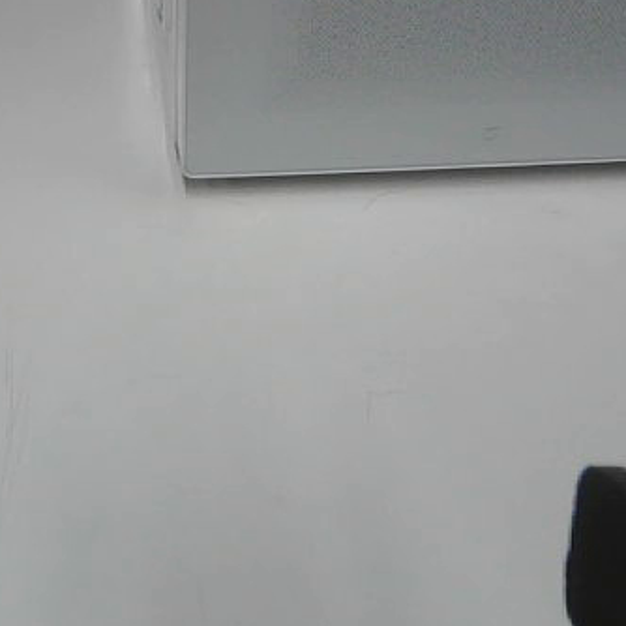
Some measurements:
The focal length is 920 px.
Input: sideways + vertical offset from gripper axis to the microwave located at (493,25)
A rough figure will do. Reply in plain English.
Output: Shift 15 centimeters right and 5 centimeters up.
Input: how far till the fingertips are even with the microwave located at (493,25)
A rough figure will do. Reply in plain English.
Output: The microwave located at (493,25) is 40 centimeters ahead.
